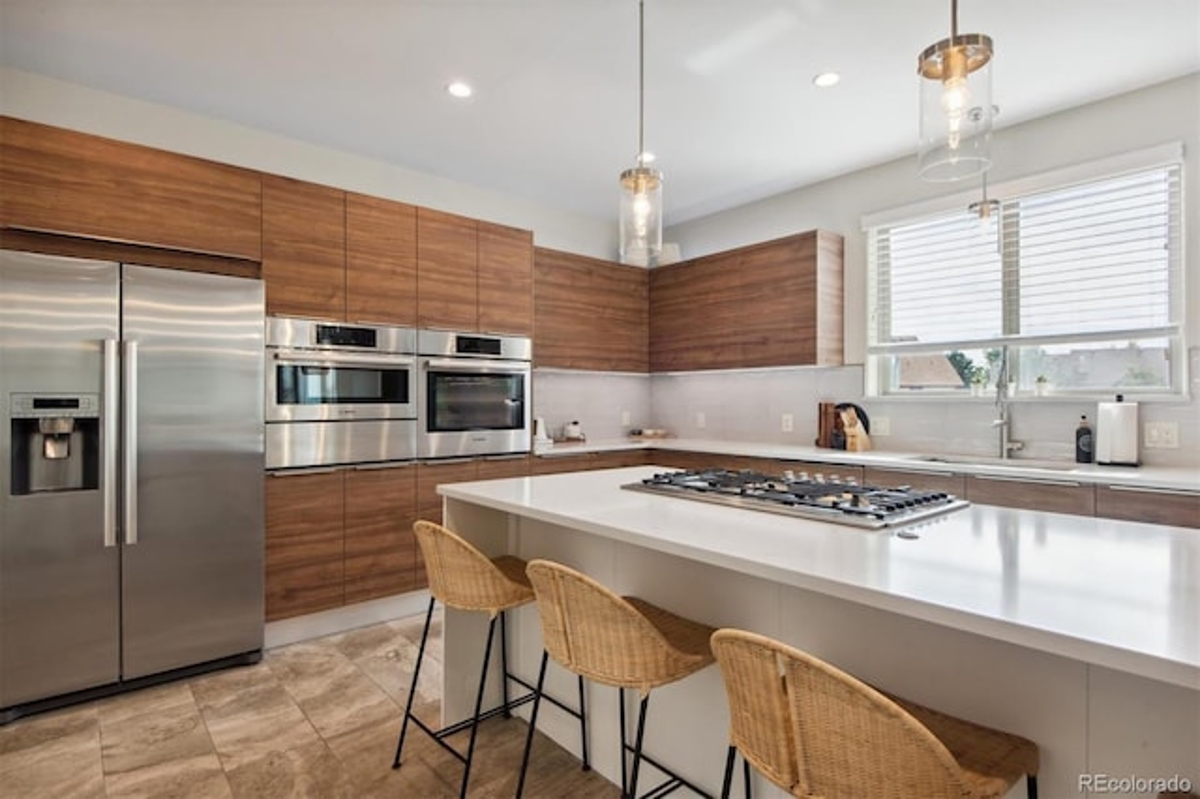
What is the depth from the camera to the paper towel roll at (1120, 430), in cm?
278.5
